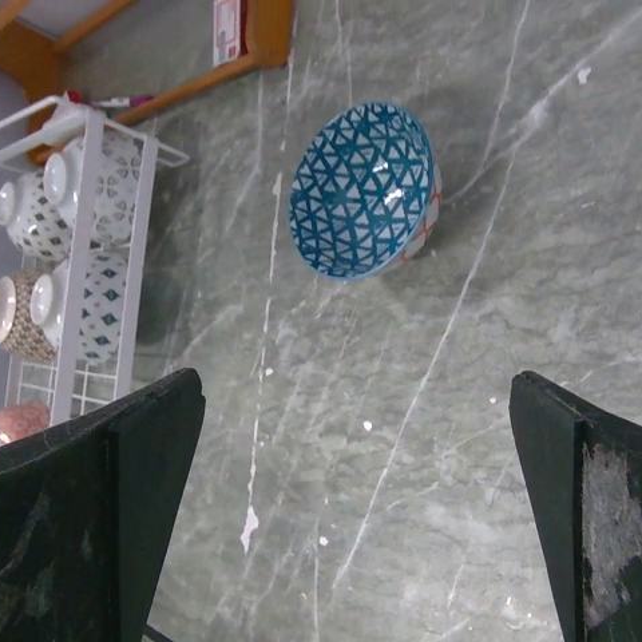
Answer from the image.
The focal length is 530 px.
how far is the hand from the blue bowl located at (365, 193) at the finger tips
Round it. Say it as you would aloud.
twenty-six centimetres

Q: lateral offset of the racked bowls located at (87, 304) from the end effector's fingertips. Round it. Say it as you would aloud.
left: twenty-six centimetres

